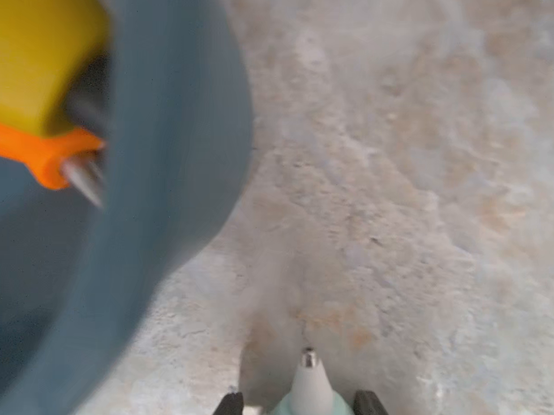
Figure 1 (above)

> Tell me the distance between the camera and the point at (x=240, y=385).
9.7 cm
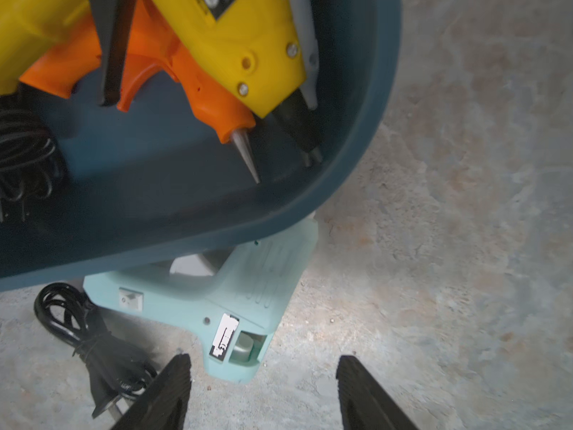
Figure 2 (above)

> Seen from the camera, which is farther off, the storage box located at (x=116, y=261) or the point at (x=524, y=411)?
the point at (x=524, y=411)
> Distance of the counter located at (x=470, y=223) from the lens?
12.8 cm
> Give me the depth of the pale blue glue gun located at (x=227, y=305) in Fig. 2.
12.7 cm
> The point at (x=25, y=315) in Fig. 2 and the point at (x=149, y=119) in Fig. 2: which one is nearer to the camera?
the point at (x=149, y=119) in Fig. 2
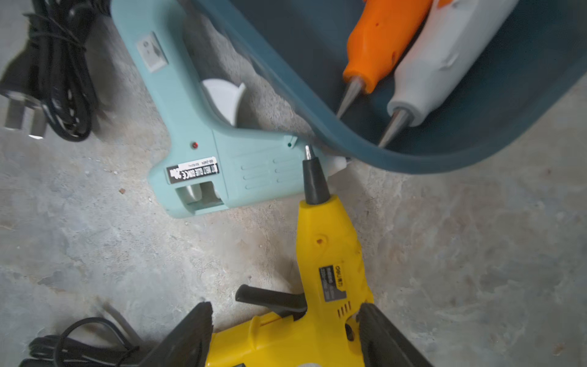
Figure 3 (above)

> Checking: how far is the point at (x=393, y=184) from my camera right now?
13.9 cm
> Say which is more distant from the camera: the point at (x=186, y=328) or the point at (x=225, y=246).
the point at (x=225, y=246)
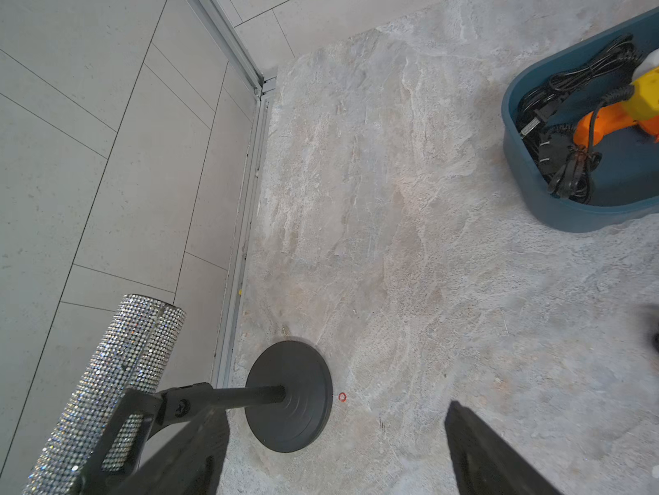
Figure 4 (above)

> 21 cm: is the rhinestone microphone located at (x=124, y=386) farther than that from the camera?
no
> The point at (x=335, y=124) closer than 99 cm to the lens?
yes
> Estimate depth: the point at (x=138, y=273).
34.4 cm
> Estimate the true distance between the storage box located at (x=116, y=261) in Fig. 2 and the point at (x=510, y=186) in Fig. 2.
17.5 cm
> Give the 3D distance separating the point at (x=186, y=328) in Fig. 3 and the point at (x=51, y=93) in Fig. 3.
14.1 cm
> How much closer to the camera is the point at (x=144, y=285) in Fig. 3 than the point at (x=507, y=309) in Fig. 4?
11.7 cm
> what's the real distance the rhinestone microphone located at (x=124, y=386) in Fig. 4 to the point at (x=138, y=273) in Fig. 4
23.4 cm
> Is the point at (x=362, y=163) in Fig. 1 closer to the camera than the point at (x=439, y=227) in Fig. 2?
yes
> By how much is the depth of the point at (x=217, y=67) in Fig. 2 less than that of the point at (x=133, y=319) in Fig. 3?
6.4 cm
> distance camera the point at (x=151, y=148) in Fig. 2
14.4 cm
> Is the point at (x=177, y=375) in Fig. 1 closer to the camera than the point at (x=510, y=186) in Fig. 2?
yes
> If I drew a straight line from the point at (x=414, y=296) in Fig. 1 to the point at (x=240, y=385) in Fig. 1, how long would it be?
6.2 cm
